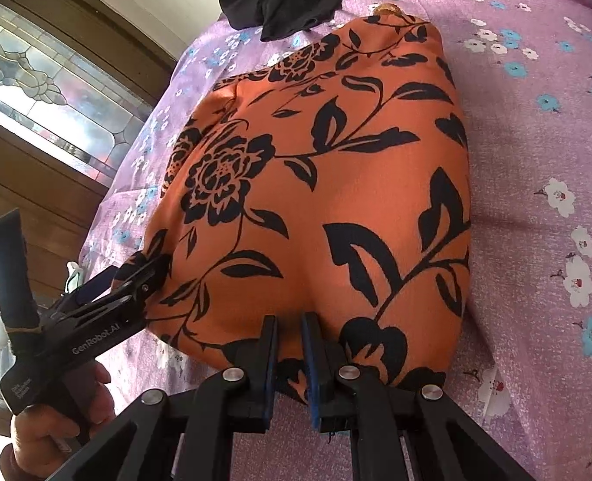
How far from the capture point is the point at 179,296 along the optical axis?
146mm

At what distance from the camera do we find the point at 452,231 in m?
0.088

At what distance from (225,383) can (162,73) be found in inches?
46.37

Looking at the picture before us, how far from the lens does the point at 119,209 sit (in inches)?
13.72

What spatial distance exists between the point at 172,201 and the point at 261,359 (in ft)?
0.467

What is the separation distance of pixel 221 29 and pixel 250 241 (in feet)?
2.146

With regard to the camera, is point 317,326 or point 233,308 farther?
point 233,308

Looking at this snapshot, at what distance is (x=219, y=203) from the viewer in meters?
0.154

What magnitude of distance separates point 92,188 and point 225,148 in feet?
2.853

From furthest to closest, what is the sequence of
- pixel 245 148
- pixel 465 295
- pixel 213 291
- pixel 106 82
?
1. pixel 106 82
2. pixel 245 148
3. pixel 213 291
4. pixel 465 295

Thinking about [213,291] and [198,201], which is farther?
[198,201]

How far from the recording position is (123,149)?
2.645 ft

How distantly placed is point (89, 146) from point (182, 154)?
84.2 cm

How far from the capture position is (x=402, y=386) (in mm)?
77

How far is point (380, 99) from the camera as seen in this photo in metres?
0.121

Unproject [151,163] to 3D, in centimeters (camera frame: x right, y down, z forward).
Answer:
(-21.7, -11.8, 34.7)

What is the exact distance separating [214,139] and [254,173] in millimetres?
69

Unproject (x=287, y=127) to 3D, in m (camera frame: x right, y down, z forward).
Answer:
(-0.004, -0.067, 0.149)

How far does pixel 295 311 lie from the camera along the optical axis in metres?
0.113

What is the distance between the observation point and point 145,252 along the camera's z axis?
0.171m

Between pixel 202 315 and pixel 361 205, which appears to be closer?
pixel 361 205

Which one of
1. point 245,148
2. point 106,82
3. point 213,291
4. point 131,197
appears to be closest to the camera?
point 213,291

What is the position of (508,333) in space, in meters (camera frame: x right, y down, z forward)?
(0.096, 0.040, 0.086)
